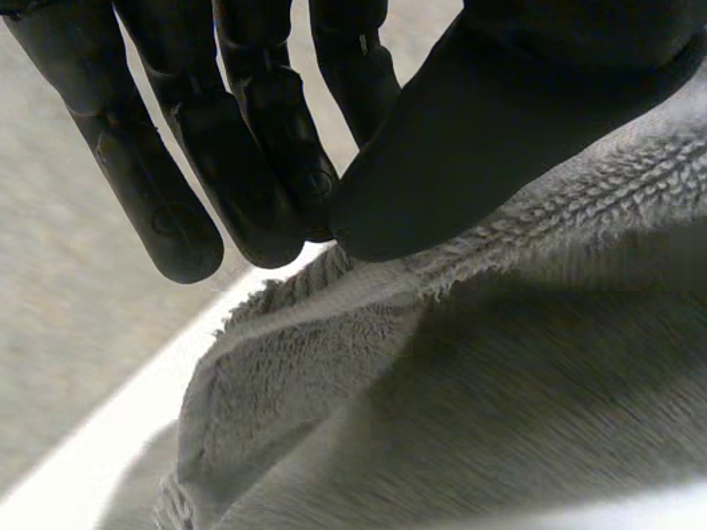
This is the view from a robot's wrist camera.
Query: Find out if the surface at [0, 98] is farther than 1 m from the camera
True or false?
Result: False.
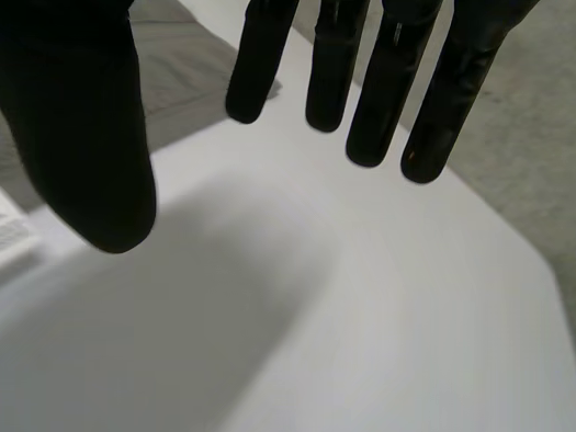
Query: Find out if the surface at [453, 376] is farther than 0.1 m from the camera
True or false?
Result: True.
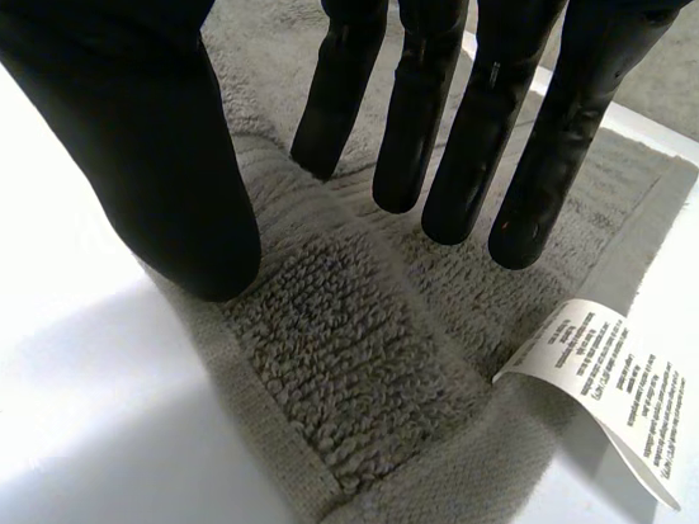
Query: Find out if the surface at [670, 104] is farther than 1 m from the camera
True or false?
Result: False.
